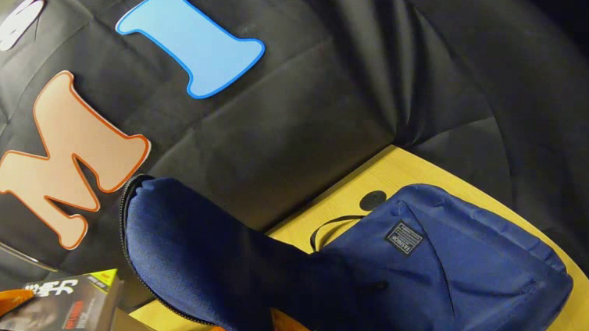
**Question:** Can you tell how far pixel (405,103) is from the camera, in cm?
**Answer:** The depth is 50.9cm.

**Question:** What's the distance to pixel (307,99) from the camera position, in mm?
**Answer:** 449mm.

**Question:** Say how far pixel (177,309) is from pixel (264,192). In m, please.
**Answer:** 0.399m

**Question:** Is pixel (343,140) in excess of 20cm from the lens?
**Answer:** yes

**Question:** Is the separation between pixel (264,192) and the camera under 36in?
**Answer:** yes

